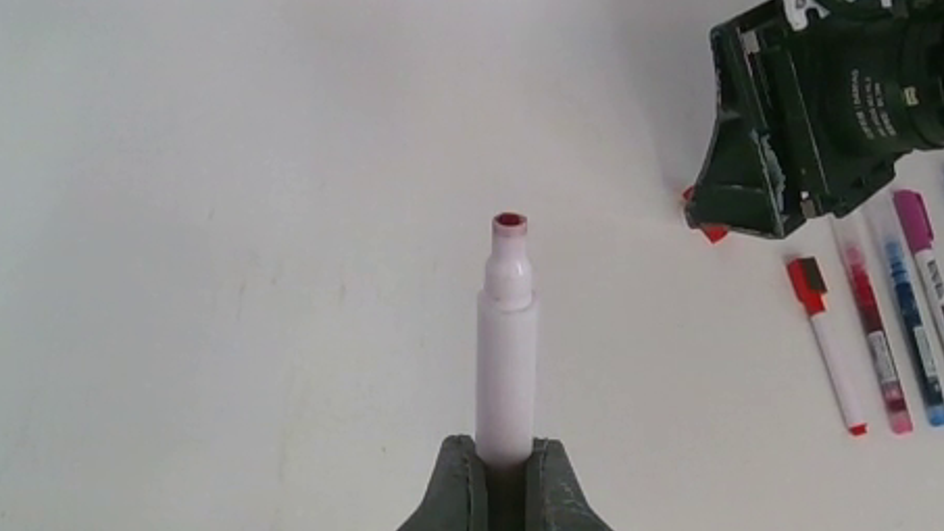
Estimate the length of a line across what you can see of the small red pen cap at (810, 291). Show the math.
Actual size ≈ 3.3 cm
Endpoints: (799, 258), (818, 313)
Size in pixels = √((818 − 799)² + (313 − 258)²) = 58 px
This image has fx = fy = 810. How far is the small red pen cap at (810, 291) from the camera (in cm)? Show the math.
Distance from the camera = focal length × actual size / size in pixels = 810 × 3.3 / 58 = 46.1 cm
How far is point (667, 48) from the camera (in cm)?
50.5
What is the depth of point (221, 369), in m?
0.385
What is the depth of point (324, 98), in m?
0.444
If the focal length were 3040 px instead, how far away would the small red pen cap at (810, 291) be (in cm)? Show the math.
Distance from the camera = focal length × actual size / size in pixels = 3040 × 3.3 / 58 = 173.0 cm
